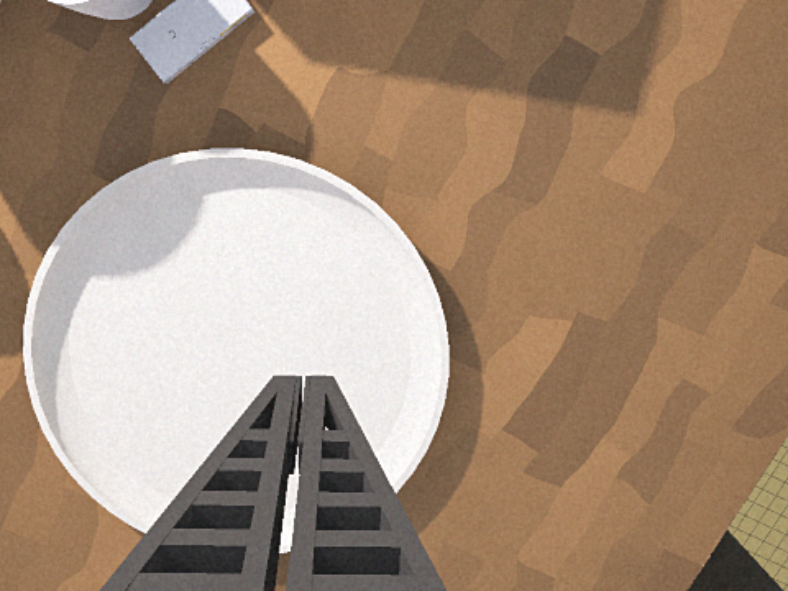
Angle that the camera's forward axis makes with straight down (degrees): 13°
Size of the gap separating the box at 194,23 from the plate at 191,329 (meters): 0.035 meters
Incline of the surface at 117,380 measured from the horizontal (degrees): 0°
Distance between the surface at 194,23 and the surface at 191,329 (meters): 0.152 meters
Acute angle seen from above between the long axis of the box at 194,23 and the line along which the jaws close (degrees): 38°
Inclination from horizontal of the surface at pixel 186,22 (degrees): 0°
